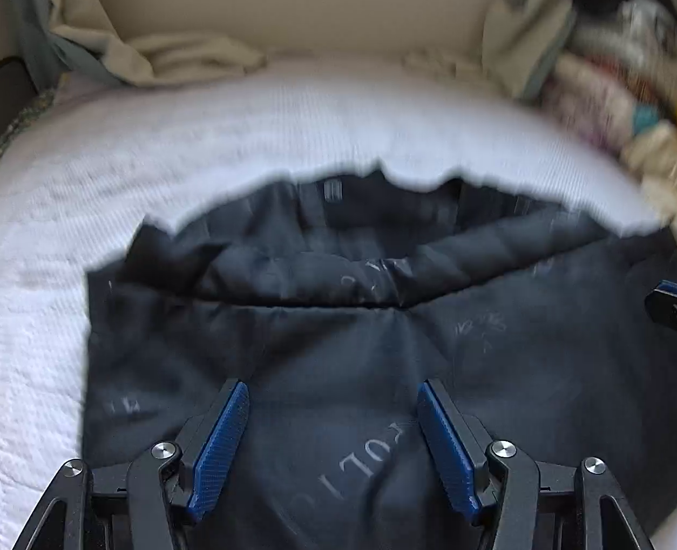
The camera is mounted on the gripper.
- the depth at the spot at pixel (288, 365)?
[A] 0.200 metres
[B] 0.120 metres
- [B] 0.120 metres
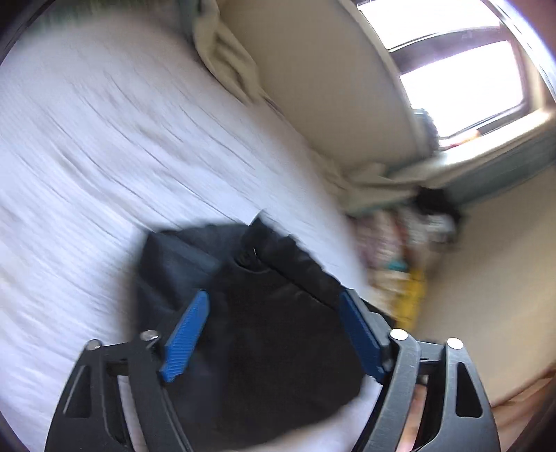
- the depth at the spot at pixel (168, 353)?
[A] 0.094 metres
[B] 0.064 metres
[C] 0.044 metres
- [B] 0.064 metres
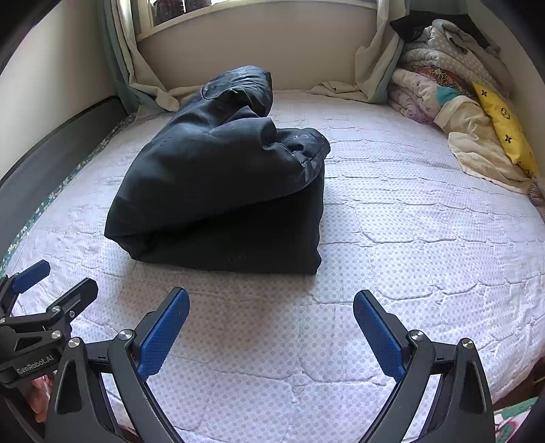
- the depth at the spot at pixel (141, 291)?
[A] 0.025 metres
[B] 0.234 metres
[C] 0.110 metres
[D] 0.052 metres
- [B] 0.234 metres
